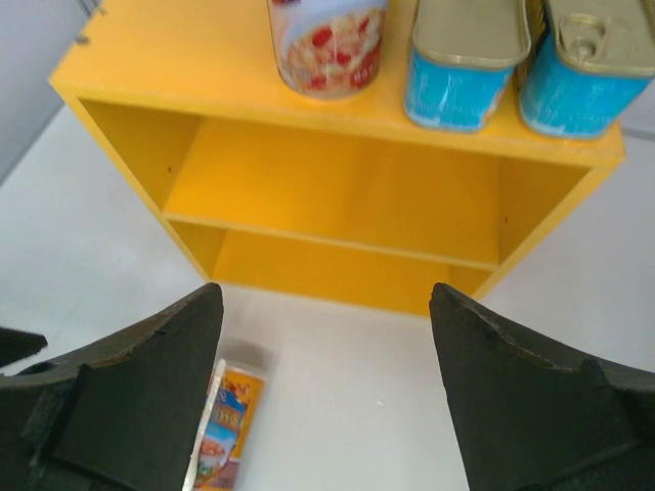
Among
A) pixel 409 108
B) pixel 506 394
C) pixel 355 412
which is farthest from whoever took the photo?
pixel 355 412

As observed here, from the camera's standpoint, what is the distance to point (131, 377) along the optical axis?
0.081m

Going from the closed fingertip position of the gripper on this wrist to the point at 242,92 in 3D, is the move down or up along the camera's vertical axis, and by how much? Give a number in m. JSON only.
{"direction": "up", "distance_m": 0.110}

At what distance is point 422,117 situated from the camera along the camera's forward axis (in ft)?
0.727

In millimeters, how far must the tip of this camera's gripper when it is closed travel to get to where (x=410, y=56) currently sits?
130

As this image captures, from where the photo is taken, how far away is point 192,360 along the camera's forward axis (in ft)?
0.380

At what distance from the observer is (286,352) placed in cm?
51.7

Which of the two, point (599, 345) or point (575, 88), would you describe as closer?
point (575, 88)

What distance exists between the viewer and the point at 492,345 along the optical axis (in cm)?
9.2

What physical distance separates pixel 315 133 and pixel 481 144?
0.232 meters

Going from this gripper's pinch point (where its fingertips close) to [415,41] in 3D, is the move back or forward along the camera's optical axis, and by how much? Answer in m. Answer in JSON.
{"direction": "forward", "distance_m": 0.039}

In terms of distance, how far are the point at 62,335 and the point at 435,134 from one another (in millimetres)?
545

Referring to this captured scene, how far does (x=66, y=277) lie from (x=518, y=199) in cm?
58.9

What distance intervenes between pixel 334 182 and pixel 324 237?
63 mm

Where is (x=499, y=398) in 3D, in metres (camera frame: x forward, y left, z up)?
(0.089, -0.038, -0.034)

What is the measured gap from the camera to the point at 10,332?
1.059 ft

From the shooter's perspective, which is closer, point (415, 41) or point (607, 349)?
point (415, 41)

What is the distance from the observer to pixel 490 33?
0.620 ft

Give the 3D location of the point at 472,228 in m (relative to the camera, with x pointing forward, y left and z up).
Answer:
(0.380, -0.134, 0.016)

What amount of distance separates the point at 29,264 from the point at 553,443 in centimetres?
69.4

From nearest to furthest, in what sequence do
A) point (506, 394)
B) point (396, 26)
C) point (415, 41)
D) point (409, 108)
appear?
point (506, 394), point (415, 41), point (409, 108), point (396, 26)

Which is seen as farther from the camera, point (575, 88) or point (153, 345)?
point (575, 88)

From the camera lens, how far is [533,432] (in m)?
0.074

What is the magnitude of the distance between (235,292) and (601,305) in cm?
50.3

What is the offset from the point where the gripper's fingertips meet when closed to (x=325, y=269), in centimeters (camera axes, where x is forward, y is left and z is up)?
(41.0, 0.5, -1.7)

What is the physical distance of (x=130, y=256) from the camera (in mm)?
578

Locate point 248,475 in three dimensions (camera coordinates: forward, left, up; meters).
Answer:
(0.455, 0.095, -0.264)
